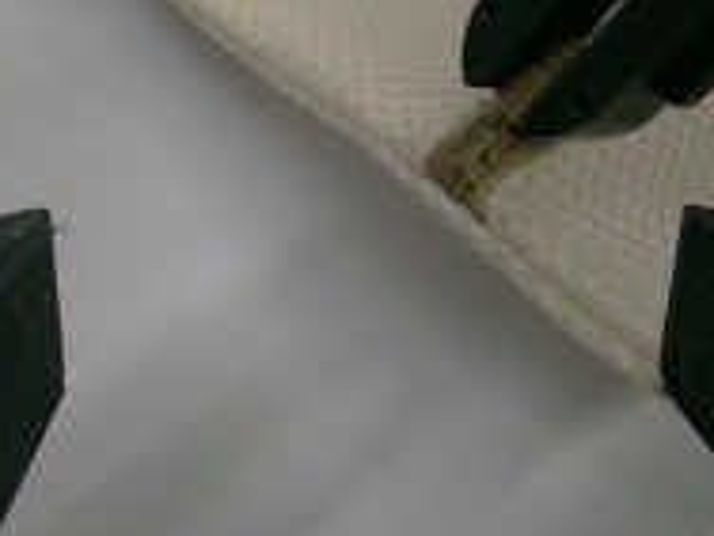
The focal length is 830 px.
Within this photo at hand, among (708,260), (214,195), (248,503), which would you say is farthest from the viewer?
(214,195)

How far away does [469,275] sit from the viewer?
184mm

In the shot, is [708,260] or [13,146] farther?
[13,146]

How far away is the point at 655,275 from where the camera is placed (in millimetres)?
171

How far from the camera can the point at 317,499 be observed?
15.2cm

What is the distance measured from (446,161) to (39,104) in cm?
9.3

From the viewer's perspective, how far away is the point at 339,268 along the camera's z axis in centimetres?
17.6

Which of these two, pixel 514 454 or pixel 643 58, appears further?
pixel 514 454

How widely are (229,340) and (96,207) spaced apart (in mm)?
40

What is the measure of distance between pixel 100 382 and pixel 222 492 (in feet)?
0.099

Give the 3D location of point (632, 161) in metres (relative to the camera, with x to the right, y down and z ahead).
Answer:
(0.058, -0.023, 0.180)

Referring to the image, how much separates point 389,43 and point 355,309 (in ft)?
0.220

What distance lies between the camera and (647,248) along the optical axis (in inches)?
6.78

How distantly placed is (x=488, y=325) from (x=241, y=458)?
60 mm

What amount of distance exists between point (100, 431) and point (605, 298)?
0.310ft

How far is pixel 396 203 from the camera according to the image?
0.188 meters

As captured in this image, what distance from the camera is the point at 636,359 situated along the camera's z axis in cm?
15.4

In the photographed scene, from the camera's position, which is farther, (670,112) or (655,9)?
(670,112)

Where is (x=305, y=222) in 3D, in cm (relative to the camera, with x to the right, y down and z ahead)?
(-1.2, -1.0, 17.9)

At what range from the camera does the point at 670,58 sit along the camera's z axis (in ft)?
0.381

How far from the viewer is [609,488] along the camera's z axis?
0.552 ft

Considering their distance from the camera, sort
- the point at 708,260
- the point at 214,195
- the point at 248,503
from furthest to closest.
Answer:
1. the point at 214,195
2. the point at 248,503
3. the point at 708,260

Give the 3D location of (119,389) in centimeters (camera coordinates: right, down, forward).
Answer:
(-4.4, 2.2, 15.1)
